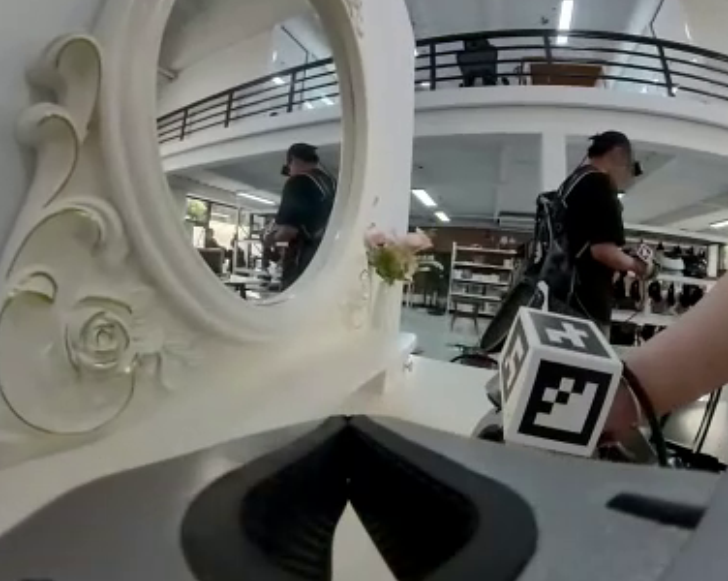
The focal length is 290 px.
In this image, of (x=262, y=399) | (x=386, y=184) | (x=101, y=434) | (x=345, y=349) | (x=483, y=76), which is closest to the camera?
(x=101, y=434)

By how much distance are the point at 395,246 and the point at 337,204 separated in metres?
0.20

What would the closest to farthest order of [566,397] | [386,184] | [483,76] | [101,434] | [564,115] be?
[566,397] < [101,434] < [386,184] < [564,115] < [483,76]

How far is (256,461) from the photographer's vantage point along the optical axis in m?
0.07

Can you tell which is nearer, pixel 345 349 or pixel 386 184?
pixel 345 349

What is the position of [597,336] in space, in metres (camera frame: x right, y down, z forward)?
(0.171, 0.035, 0.185)

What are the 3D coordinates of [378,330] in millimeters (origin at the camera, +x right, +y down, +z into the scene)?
(38, 102, 751)

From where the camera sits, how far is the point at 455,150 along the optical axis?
10.707ft

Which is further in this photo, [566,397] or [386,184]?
[386,184]

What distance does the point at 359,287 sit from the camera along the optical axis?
0.66 meters

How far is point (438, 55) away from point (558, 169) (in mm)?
1959

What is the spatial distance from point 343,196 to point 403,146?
1.630ft

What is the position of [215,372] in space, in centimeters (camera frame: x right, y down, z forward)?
(-17.0, 9.8, 31.0)

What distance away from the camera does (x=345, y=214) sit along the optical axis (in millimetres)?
596

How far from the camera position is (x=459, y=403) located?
56.7 cm

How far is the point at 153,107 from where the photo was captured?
18.1 cm

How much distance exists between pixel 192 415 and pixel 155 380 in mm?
55

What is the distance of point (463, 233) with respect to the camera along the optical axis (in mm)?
5208

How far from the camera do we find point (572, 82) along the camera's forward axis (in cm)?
235.8

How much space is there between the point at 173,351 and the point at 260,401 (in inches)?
4.61

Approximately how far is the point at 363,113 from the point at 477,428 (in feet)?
2.00

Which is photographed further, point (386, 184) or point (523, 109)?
point (523, 109)

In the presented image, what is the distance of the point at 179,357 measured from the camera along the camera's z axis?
0.856ft
